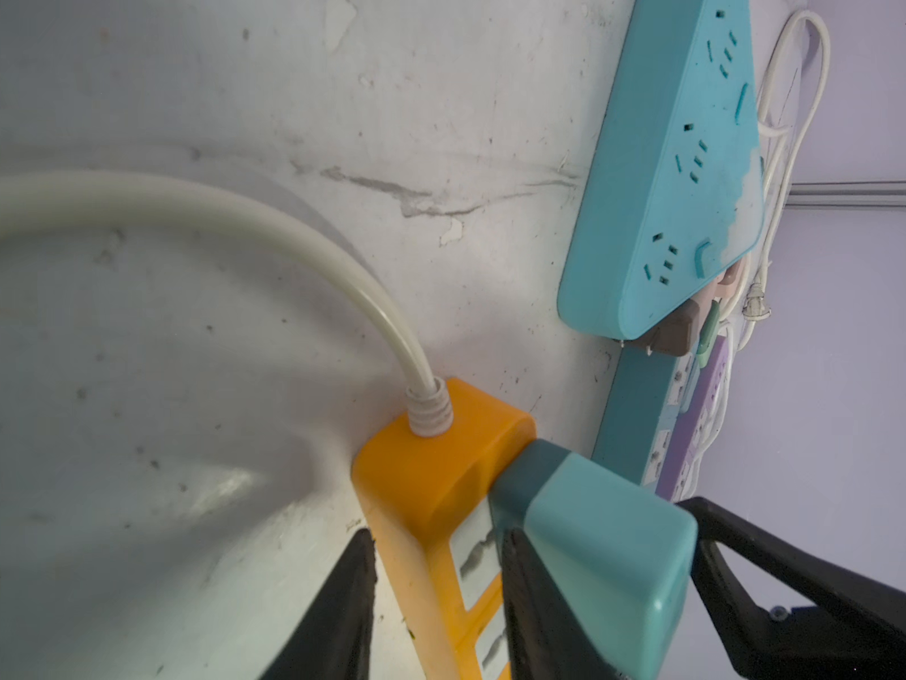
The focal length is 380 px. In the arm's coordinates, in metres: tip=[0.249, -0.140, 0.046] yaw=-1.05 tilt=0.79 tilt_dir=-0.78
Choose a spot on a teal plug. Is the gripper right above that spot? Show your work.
Teal plug: pixel (614, 539)
Going straight down, the gripper lands at: (434, 549)
Gap right in the picture ≈ 0.025 m
Gap up in the picture ≈ 0.009 m
Picture right, in the arm's axes = (cos(yaw), sin(yaw)) = (cos(-1.05), sin(-1.05)) = (0.498, -0.867)
Picture up, in the arm's axes = (-sin(yaw), cos(yaw)) = (0.867, 0.498)
Move = gap right * picture right + gap up * picture up = 0.025 * (0.498, -0.867) + 0.009 * (0.867, 0.498) = (0.020, -0.017) m
Goal = tip + move = (0.249, -0.140) + (0.020, -0.017) = (0.269, -0.157) m
Distance to move = sqrt(0.020^2 + (-0.017)^2) = 0.026 m
Lined up (within 0.02 m)? 0.026 >= 0.02, so no
